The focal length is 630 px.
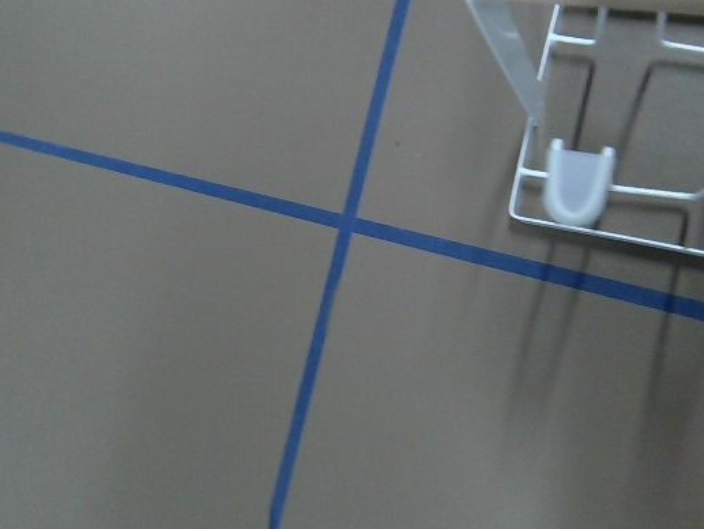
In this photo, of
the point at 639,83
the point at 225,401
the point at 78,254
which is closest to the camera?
the point at 639,83

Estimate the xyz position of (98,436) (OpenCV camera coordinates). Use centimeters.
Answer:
(-19.4, 13.2, 49.4)

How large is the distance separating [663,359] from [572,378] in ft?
0.160

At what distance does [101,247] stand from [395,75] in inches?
10.54

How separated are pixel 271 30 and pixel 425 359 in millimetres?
253

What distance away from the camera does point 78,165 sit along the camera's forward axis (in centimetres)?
51.6

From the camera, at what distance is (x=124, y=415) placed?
19.07 inches

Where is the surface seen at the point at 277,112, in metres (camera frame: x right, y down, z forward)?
(-0.052, -0.106, 0.440)

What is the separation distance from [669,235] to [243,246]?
273 millimetres

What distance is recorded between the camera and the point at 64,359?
1.681 feet

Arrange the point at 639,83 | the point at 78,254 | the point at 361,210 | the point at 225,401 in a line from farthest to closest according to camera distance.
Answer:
the point at 78,254, the point at 225,401, the point at 361,210, the point at 639,83

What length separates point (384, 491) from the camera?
1.298ft

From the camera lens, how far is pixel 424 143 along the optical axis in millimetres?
394

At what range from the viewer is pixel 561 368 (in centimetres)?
35.4

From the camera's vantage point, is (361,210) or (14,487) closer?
(361,210)

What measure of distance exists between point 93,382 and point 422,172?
12.02 inches

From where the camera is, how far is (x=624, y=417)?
1.116ft

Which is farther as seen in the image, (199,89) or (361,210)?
(199,89)

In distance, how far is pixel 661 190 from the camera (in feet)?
1.089

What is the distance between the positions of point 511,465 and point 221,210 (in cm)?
25.9

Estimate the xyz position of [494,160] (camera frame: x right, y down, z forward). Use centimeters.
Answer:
(8.6, -6.3, 37.5)

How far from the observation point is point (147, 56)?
49.1 centimetres

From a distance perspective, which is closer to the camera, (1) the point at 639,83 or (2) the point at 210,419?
(1) the point at 639,83
